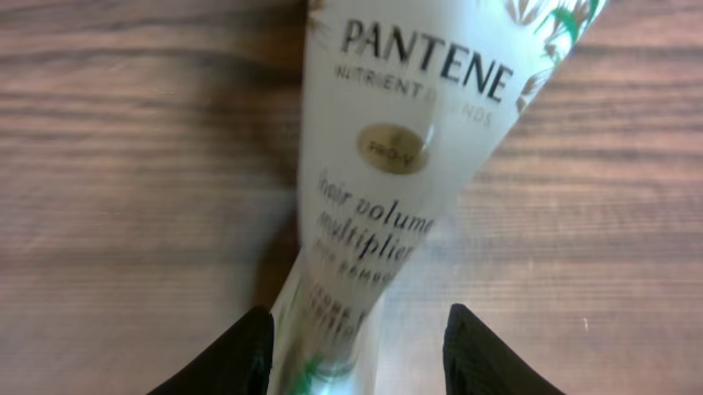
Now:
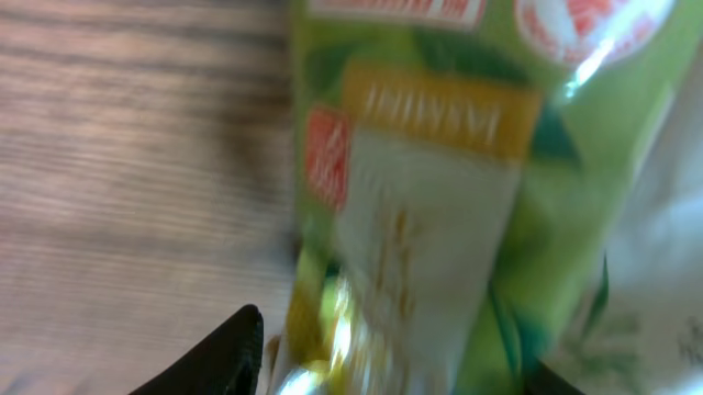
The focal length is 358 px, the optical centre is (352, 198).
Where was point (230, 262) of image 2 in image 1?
[45, 271]
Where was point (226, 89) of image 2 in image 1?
out of view
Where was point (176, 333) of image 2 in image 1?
[24, 346]
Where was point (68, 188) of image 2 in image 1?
out of view
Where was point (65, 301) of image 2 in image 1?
out of view
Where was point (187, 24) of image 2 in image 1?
out of view
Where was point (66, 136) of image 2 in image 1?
out of view
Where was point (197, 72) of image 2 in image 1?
out of view
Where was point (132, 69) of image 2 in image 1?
out of view
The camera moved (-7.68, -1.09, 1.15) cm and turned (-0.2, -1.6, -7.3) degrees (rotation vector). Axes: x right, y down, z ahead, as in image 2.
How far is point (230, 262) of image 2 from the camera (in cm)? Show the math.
In image 1: (45, 271)
Lens distortion: small
Without the rotation = (45, 271) rotated by (0.2, 1.6, 7.3) degrees = (56, 230)
Shift in x = 56 - 230 = -174 px
Pixels from centre = 56 - 352 = -296 px
Depth = (focal length * move right - pixels from centre * move ahead) / shift = (358 * (-7.68) - (-296) * 1.15) / (-174) = (-2749.44 - (-340.4)) / (-174) = -2409.04 / (-174) = 13.8 cm
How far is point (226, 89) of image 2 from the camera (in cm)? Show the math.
In image 1: out of view, so can't triangulate
Depth ~ 10.5 cm
